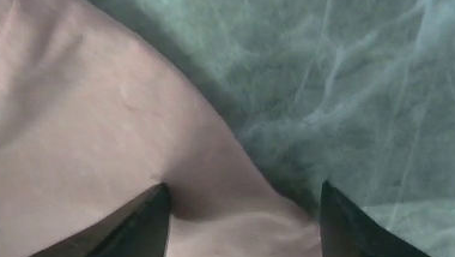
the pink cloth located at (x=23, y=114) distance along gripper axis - 1.0 cm.
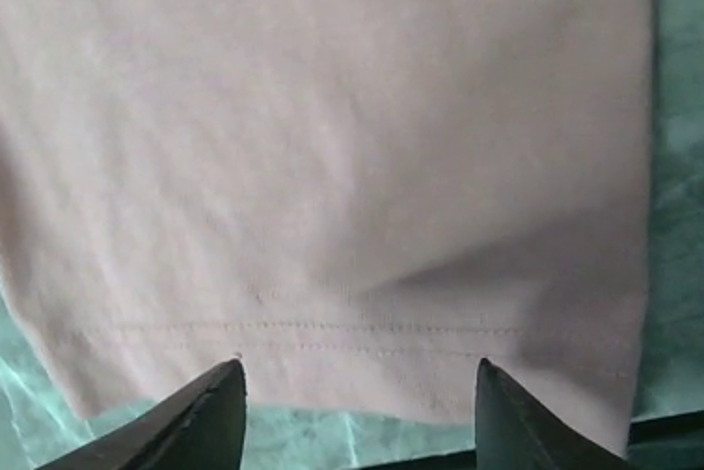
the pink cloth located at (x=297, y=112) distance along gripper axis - 4.3 cm.
